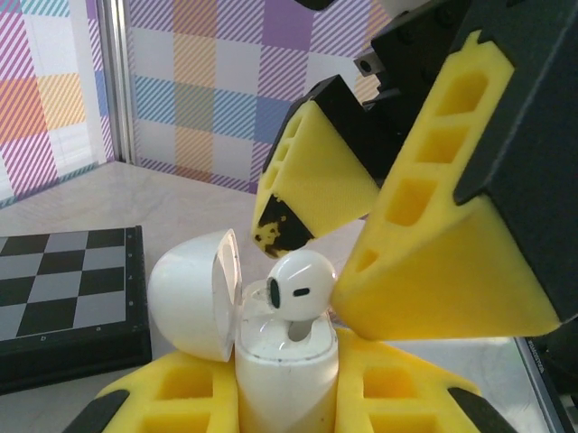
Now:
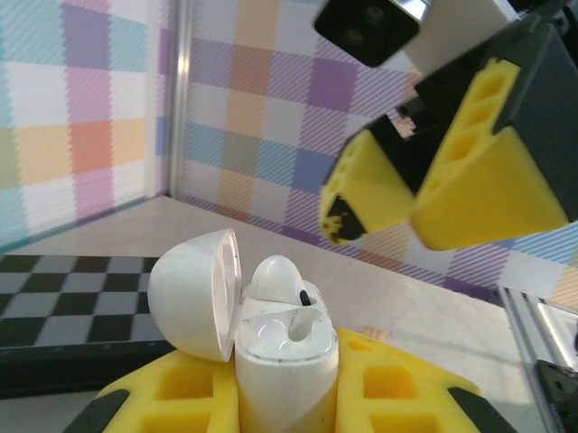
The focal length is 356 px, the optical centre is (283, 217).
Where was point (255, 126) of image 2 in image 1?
[207, 75]
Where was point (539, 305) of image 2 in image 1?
hidden
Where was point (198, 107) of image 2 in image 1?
[141, 57]
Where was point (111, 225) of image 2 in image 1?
[55, 199]
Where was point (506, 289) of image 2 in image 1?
hidden
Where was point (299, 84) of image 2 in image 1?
[251, 21]
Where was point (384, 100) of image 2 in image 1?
[347, 34]
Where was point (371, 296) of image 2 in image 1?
[345, 249]
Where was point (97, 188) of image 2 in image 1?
[33, 158]
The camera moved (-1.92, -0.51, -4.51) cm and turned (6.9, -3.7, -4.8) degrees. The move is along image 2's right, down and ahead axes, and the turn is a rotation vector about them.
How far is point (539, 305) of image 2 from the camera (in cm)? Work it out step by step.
Match in image 1: hidden, so can't triangulate
Depth ≈ 61.7 cm
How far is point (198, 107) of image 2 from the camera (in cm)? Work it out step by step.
Match in image 1: (141, 57)
Lens distortion: small
Corrected for the turn = (141, 57) rotated by (-6.9, 3.7, 4.8) degrees = (184, 99)
Disparity in x = 184 - 198 = -14 px
Pixels from centre = 184 - 283 = -99 px
Depth = (focal length × move right - pixels from centre × move ahead) / disparity = (356 × (-1.92) - (-99) × (-4.51)) / (-14) = (-683.52 - 446.49) / (-14) = -1130.01 / (-14) = 80.7 cm
